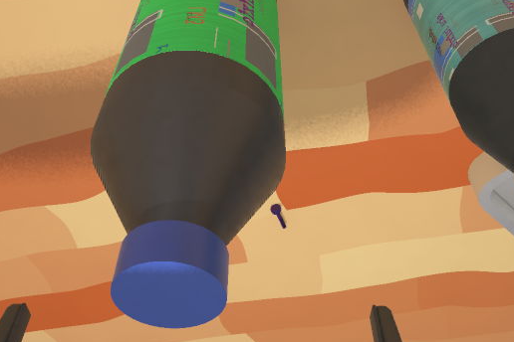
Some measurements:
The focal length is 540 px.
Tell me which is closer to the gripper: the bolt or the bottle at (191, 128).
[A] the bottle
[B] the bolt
[A] the bottle
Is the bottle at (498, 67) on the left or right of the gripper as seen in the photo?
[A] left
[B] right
[B] right
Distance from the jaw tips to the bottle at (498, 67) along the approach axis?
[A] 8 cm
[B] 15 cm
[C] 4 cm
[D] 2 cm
[A] 8 cm
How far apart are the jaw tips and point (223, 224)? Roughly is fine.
3 cm
